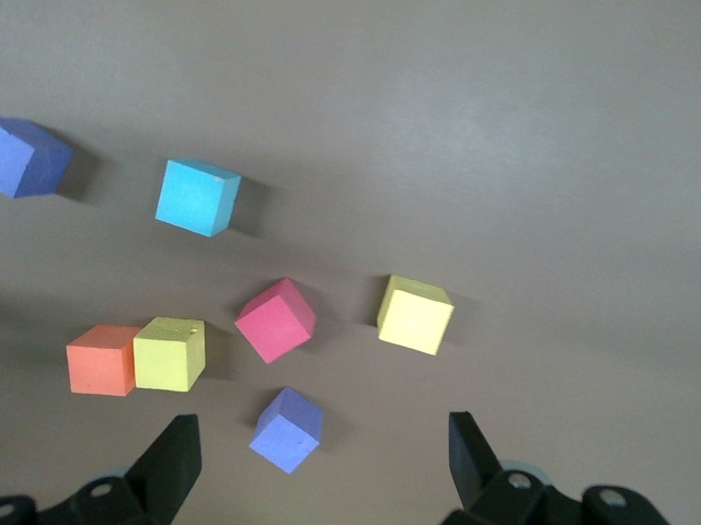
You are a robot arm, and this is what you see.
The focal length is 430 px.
Input: I'd like to know the distance between the yellow block at pixel x=169, y=347 and the pink block at pixel x=276, y=322. Roughly is fine. Tell me briefly.
Output: The distance is about 122 mm.
Input: Jaw opening for the yellow block at pixel x=169, y=347? Roughly is fine. Tell me briefly.
Output: Around 78 mm across.
Input: For a 50 mm opening, is the orange block at pixel x=101, y=356 narrow enough? Write 1 for yes and 0 for no.
Output: 0
